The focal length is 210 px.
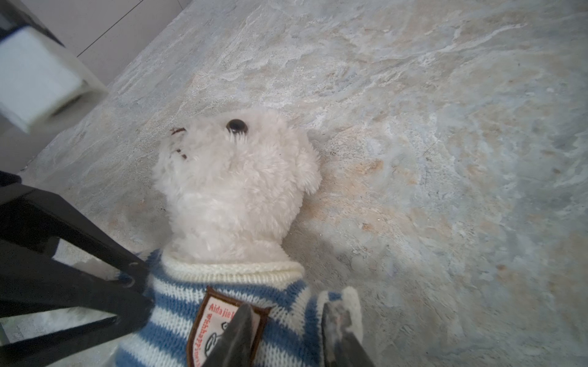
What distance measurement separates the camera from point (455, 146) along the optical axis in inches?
7.70

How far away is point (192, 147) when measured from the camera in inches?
5.21

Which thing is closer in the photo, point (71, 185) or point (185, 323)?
point (185, 323)

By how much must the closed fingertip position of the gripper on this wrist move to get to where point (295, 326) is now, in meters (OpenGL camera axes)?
(0.007, -0.005, -0.001)

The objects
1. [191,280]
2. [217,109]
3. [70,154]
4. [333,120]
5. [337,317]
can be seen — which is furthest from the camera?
[70,154]

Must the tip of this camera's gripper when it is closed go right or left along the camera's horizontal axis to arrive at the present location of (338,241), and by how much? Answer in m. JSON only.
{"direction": "right", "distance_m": 0.050}

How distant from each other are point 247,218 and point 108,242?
0.274ft

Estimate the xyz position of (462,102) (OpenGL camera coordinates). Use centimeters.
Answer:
(18.5, 9.2, -21.4)

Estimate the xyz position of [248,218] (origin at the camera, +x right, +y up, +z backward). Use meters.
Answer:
(-0.022, -0.012, -0.131)

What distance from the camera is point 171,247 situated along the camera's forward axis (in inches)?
4.99

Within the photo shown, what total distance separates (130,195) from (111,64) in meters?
0.419

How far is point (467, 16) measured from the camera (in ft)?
0.878

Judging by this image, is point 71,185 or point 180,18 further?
point 180,18

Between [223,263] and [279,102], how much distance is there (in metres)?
0.233

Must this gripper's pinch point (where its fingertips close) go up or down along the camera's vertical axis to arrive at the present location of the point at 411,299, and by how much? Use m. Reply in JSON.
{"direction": "down", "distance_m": 0.020}

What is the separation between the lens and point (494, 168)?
179 mm

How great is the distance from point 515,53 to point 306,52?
24.2cm

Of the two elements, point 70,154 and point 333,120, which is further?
point 70,154

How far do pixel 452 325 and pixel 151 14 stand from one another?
790 mm

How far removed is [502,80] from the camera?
21.4 cm

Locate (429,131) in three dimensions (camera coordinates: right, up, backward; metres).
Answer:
(0.148, 0.063, -0.210)

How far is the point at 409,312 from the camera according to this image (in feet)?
0.495

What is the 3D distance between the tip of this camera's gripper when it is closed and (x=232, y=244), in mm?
47

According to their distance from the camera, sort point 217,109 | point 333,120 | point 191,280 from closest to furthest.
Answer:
point 191,280
point 333,120
point 217,109

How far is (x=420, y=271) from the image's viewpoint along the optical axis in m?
0.160

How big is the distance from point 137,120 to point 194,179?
1.043 ft

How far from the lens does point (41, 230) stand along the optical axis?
110 mm
